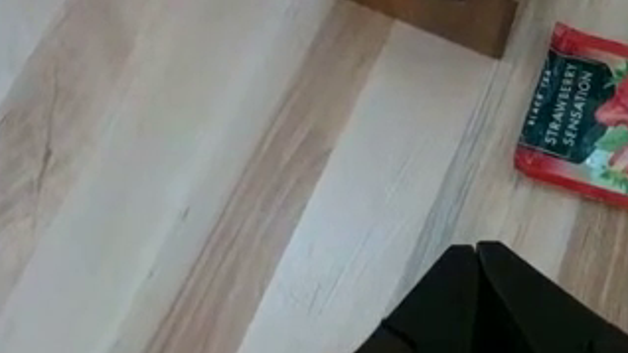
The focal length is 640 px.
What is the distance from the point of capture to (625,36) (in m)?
0.240

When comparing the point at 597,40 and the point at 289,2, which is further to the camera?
the point at 289,2

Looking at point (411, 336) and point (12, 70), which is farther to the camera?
point (12, 70)

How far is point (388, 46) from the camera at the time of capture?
0.256m

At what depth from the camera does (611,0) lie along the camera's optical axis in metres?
0.244

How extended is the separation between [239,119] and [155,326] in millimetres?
83

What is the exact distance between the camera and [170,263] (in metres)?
0.251

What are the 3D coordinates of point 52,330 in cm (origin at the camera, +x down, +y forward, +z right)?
(5.6, 25.3, -9.4)

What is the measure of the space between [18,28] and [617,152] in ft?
0.809

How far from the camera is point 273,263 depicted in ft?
0.801

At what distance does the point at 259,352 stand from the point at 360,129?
91mm

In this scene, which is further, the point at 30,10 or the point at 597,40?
the point at 30,10

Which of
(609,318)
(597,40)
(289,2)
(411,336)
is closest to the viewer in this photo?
(411,336)

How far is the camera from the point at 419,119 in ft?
0.811

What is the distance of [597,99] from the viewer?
9.13 inches

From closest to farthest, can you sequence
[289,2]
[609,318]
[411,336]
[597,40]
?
[411,336]
[609,318]
[597,40]
[289,2]

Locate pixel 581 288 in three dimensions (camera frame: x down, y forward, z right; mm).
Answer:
(41, 221, 97)

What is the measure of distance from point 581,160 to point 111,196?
18.0cm

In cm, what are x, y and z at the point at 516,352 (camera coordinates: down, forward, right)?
(2.1, 7.3, 2.4)

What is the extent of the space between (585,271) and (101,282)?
0.179 metres

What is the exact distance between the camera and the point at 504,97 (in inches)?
9.56

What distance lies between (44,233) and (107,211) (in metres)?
0.025

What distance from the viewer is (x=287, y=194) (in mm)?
249
